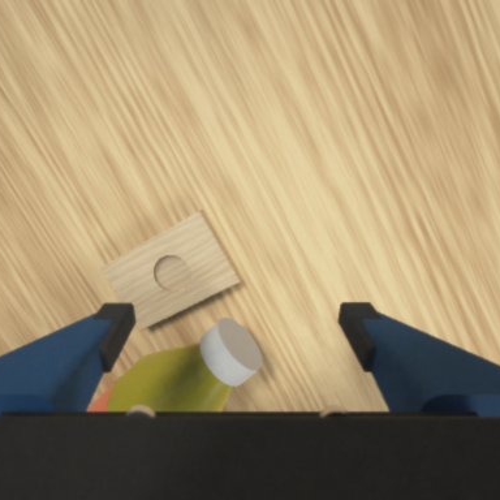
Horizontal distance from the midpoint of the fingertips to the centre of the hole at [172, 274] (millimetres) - 45 millimeters
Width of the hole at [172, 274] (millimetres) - 22 millimeters
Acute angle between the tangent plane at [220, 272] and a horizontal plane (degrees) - 0°
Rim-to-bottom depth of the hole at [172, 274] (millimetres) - 3 millimeters
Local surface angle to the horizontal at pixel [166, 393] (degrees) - 37°
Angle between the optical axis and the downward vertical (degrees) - 14°
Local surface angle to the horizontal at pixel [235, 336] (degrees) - 90°
